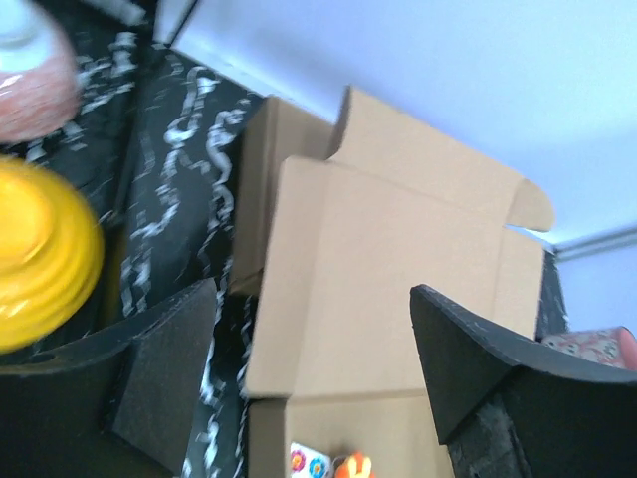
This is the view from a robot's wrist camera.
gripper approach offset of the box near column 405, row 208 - 17 cm.
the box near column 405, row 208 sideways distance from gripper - Right: 8 cm.
